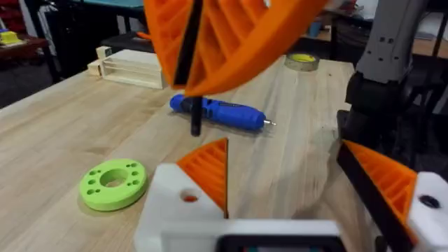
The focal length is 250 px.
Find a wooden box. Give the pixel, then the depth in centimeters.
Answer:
(133, 68), 66.6 centimeters

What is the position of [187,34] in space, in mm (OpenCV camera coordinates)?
(-16, -44, 120)

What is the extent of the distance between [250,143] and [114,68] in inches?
17.52

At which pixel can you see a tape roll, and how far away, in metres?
(301, 62), 0.792 metres

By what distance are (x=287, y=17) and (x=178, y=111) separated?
1.588 ft

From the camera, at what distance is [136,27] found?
2.641 m

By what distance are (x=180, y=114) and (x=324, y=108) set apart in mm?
332

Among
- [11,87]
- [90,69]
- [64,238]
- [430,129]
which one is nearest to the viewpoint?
[64,238]

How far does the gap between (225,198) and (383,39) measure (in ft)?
1.195

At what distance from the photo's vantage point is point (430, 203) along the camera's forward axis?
0.138m

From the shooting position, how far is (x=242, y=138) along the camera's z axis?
486 millimetres

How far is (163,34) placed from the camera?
0.129 m

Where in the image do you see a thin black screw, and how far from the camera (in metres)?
(196, 115), 0.120 metres

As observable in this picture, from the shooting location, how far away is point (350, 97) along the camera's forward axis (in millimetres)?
427

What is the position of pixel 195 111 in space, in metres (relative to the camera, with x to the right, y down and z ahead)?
(-0.012, -0.008, 0.118)

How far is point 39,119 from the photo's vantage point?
0.519m

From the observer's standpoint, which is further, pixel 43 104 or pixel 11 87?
pixel 11 87

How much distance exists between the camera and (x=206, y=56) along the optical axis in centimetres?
11.2

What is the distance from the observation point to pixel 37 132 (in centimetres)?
48.1

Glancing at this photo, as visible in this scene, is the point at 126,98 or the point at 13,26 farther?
the point at 13,26
